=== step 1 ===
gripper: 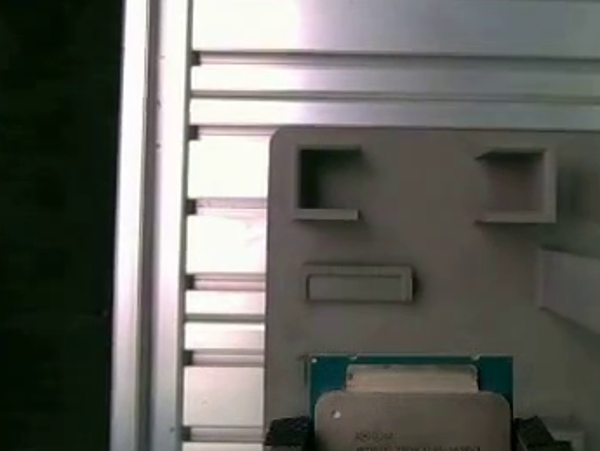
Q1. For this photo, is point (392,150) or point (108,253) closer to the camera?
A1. Point (392,150)

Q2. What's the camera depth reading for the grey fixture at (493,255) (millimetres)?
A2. 356 millimetres

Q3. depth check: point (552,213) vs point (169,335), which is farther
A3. Point (169,335)

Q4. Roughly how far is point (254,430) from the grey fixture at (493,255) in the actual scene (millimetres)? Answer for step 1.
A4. 155 millimetres

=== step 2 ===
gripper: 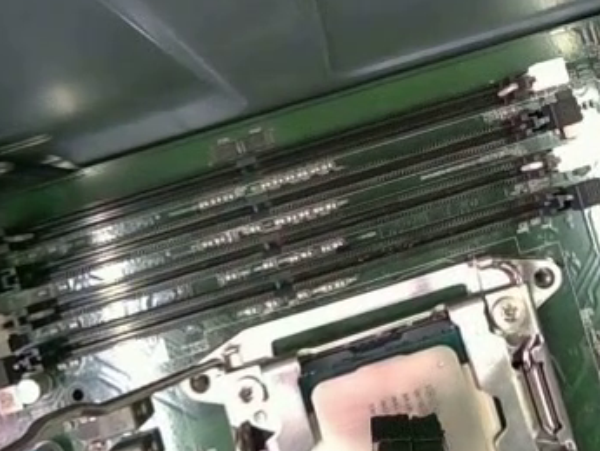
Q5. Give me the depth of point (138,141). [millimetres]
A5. 184 millimetres

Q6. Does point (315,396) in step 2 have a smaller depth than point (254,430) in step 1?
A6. Yes

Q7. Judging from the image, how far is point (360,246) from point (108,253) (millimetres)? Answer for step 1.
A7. 929 millimetres

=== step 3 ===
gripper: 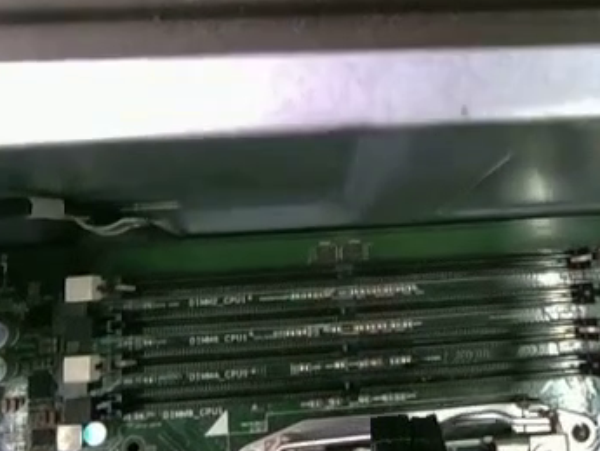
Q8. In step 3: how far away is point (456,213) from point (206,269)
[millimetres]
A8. 73 millimetres

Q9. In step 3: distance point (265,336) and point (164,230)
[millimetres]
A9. 41 millimetres

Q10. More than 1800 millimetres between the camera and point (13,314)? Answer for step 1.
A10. No

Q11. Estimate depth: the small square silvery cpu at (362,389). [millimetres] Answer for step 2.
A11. 175 millimetres

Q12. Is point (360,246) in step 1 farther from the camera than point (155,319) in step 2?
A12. Yes

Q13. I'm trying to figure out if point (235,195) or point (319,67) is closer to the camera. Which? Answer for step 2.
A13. Point (319,67)

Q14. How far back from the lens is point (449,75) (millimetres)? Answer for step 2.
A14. 177 millimetres

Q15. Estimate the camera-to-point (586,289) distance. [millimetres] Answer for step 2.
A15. 178 millimetres

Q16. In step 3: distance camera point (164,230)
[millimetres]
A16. 200 millimetres

